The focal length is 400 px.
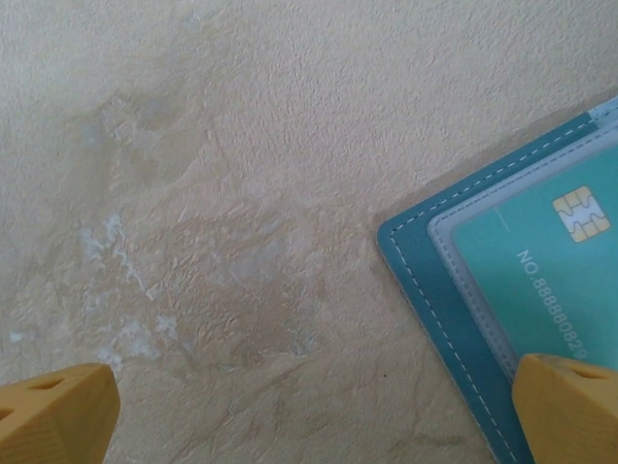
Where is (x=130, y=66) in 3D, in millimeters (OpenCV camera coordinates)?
(-53, -49, 117)

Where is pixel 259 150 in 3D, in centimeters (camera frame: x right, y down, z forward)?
(-1.4, -2.3, 11.1)

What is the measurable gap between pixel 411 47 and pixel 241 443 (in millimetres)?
116

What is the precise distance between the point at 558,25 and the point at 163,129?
0.109 meters

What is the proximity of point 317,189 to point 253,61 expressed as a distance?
41mm

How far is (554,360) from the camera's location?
84 mm

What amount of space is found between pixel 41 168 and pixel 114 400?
0.072 metres

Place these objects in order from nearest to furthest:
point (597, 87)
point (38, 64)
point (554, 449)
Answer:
point (554, 449)
point (597, 87)
point (38, 64)

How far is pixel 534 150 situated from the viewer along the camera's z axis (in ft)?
0.317

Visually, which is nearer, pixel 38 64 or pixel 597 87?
pixel 597 87

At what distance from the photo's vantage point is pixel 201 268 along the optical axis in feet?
0.365

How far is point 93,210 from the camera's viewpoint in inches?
4.58

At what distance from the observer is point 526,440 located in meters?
0.096

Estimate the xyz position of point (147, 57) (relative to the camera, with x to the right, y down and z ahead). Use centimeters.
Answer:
(-4.7, -5.1, 11.6)

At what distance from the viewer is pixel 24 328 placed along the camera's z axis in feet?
0.385

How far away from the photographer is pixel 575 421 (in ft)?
0.235

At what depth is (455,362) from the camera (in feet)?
0.322

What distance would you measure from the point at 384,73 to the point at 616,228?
6.7cm

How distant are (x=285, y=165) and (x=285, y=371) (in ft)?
0.181

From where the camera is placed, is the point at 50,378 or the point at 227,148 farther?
the point at 227,148

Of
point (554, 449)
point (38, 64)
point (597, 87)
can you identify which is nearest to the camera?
point (554, 449)

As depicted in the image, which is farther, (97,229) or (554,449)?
(97,229)

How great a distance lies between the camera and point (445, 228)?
3.85 inches
